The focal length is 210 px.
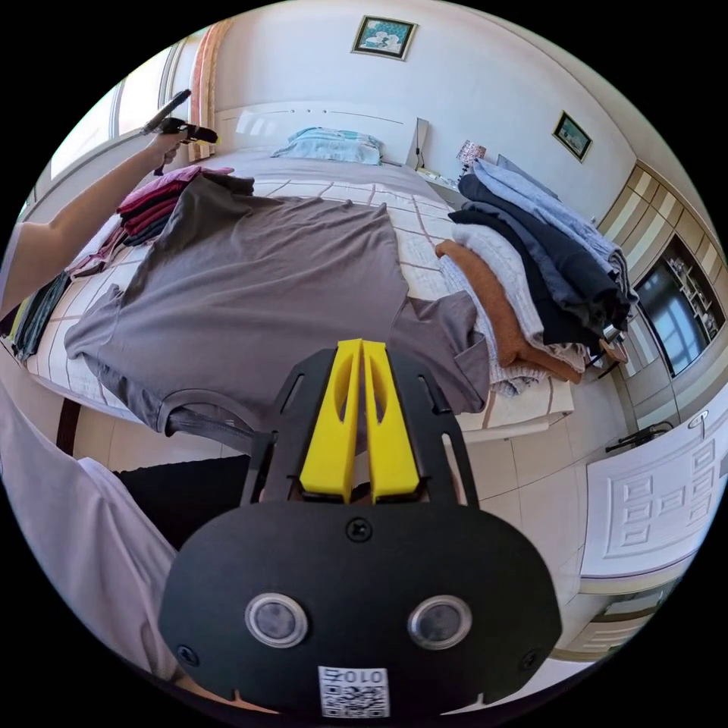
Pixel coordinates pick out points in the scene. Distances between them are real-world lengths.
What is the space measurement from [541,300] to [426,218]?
659 mm

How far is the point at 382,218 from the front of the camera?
1.842ft

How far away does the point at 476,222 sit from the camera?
32.8 centimetres

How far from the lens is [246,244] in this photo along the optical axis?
0.40 meters

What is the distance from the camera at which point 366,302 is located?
361 mm

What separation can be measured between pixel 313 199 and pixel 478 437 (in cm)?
85.3

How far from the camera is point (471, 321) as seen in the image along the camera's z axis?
0.34 m

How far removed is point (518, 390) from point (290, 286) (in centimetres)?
43.7

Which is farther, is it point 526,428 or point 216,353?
point 526,428

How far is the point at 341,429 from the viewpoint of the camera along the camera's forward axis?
7.4 cm

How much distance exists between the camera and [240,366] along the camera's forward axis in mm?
280

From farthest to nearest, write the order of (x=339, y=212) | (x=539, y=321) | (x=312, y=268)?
(x=339, y=212) > (x=312, y=268) > (x=539, y=321)

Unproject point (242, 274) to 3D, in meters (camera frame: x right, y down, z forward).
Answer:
(-0.233, -0.184, 0.347)

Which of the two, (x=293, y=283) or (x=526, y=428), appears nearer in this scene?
(x=293, y=283)

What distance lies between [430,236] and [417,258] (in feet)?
0.58

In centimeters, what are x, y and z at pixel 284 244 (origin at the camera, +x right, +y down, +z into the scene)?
(-17.8, -28.5, 41.6)

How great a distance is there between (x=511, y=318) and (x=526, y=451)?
1.16 meters

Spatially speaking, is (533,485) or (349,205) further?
(533,485)

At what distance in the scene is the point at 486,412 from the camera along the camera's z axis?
1.129ft

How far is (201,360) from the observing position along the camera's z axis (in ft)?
0.89

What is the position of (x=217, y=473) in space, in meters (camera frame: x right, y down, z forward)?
(-0.228, 0.161, 0.262)

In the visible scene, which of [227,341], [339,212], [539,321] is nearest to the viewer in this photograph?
[539,321]

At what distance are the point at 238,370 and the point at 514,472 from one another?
132.1 centimetres
